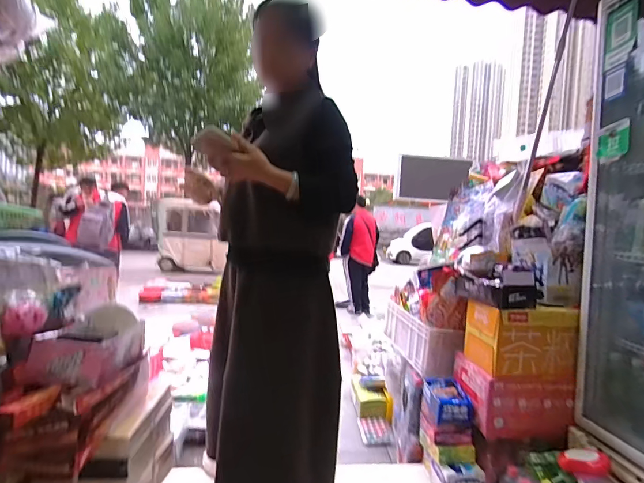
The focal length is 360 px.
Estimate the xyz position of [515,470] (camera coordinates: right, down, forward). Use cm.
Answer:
(57.2, 67.4, 105.8)

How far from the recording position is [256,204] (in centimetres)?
88.8

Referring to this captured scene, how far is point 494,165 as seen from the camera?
1.854 metres

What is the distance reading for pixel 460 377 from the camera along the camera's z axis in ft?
4.173

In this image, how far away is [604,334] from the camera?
106.7 centimetres

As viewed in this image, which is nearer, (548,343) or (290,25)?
(290,25)

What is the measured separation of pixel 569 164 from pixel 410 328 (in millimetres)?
910

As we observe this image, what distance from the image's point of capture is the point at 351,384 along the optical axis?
2.088 meters

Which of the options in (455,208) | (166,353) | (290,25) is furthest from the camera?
(166,353)

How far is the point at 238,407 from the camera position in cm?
83.1

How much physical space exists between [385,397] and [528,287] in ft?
3.278

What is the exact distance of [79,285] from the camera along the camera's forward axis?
818 mm

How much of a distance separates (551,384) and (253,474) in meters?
0.916

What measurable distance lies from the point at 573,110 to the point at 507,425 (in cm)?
116.7

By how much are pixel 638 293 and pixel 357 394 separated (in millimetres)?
1347

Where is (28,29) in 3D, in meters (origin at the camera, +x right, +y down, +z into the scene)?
(-0.946, -0.687, 1.208)

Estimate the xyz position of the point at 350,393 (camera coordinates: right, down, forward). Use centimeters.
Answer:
(15.9, 83.6, 200.6)

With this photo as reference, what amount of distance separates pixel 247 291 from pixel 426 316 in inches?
31.39

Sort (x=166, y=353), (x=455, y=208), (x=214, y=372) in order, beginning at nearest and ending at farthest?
(x=214, y=372)
(x=455, y=208)
(x=166, y=353)

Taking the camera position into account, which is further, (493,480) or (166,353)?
(166,353)

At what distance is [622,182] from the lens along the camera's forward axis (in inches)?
42.56

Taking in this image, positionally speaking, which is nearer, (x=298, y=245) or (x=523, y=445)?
(x=298, y=245)

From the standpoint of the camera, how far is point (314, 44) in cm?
94.6
